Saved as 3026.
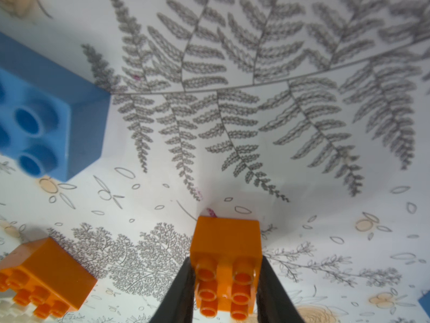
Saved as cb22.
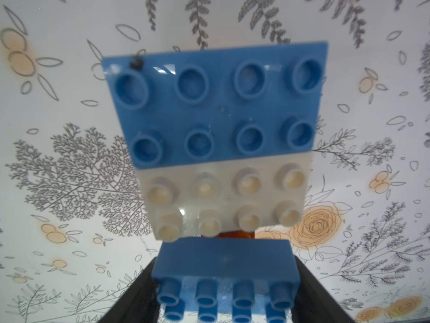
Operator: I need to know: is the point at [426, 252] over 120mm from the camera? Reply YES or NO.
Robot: YES.
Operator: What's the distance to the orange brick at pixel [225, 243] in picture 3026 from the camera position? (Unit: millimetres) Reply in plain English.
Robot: The depth at the orange brick at pixel [225, 243] in picture 3026 is 82mm.
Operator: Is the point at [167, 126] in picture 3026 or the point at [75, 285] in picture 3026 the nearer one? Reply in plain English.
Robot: Weighing the point at [167, 126] in picture 3026 against the point at [75, 285] in picture 3026 for camera distance, the nearer is the point at [167, 126] in picture 3026.
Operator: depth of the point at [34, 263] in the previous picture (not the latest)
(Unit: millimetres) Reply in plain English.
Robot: The point at [34, 263] in the previous picture (not the latest) sits 114mm from the camera.
